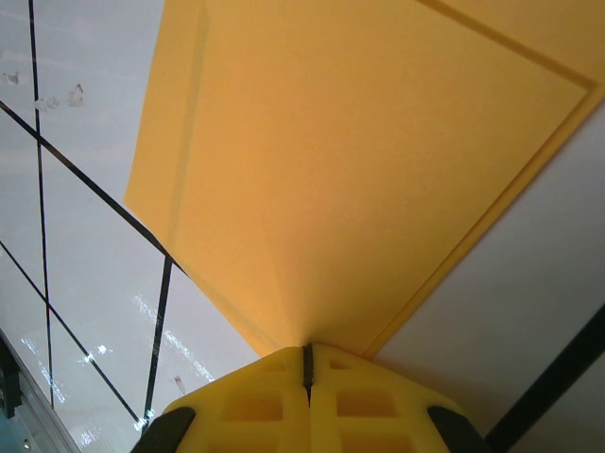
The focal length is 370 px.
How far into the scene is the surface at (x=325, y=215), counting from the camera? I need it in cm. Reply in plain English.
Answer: It's 8.2 centimetres away.
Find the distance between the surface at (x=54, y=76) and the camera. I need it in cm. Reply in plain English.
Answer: Estimated at 14.3 centimetres.
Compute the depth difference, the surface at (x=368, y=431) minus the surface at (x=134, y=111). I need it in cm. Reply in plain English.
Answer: -5.9 centimetres, approximately.
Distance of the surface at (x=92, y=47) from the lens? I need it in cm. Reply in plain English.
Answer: Roughly 12.3 centimetres from the viewpoint.
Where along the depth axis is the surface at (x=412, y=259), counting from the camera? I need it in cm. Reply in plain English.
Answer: About 7.2 centimetres.
